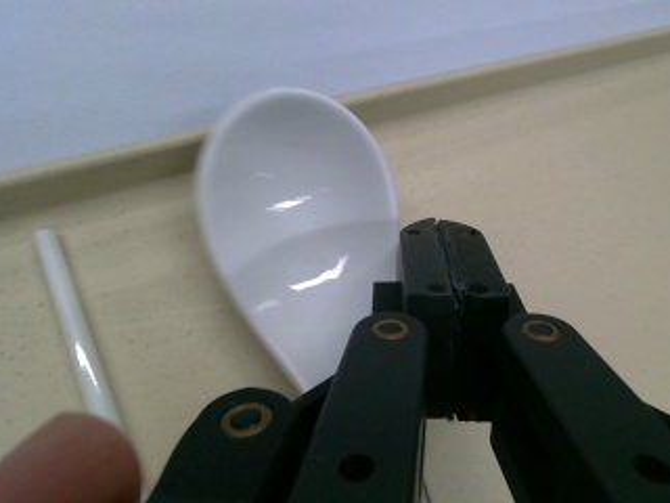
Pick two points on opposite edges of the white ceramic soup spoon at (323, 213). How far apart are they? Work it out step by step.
True size: about 4.9 cm
Edges: (224, 279), (388, 170)
Size in pixels = sqrt((388 - 224)^2 + (279 - 170)^2) = 197 px
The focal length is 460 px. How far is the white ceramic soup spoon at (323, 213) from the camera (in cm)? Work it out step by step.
Depth = focal length * true size / size in pixels = 460 * 4.9 / 197 = 11.4 cm
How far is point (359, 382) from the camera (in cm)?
6.2
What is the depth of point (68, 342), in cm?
9.0
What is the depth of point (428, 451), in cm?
10.6
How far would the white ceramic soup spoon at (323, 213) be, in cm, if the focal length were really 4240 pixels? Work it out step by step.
Depth = focal length * true size / size in pixels = 4240 * 4.9 / 197 = 105.5 cm
